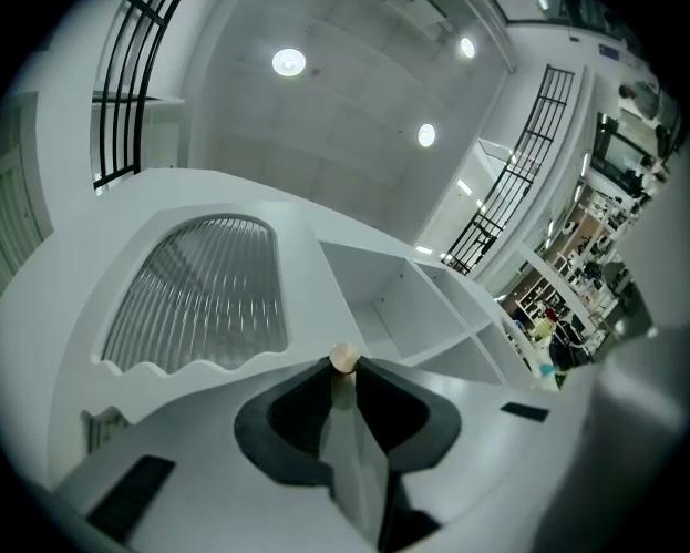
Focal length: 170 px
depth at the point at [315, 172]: 409 cm
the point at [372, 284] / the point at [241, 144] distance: 487 cm
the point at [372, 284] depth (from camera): 60 cm
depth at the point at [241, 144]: 307 cm
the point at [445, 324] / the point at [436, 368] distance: 14 cm
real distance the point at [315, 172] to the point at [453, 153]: 398 cm
